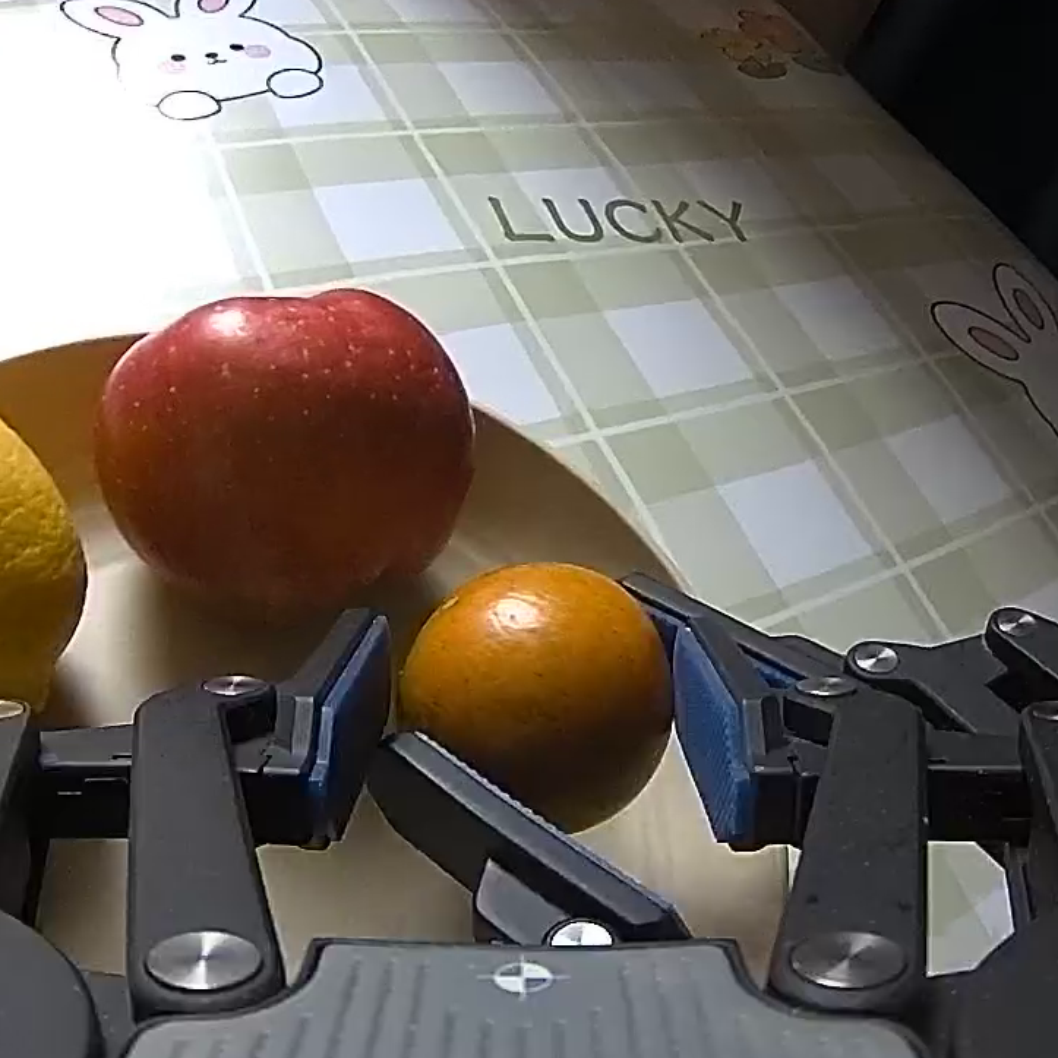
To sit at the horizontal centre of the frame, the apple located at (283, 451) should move right.
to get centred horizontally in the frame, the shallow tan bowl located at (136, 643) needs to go right.
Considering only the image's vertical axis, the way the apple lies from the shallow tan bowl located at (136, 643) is up.
